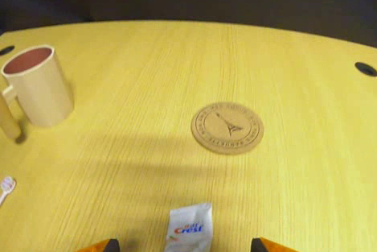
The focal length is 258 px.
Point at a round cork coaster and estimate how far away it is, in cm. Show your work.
Location: (227, 127)
Endpoints: (191, 124), (263, 132)
Span in the image = √((263 − 191)² + (132 − 124)²) = 72 px
Physical span ≈ 9.7 cm
Distance from the camera = focal length × physical span / span in the image = 258 × 9.7 / 72 = 34.8 cm
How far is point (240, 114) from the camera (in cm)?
35.5
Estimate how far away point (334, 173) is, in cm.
27.8
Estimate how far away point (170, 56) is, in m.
0.47
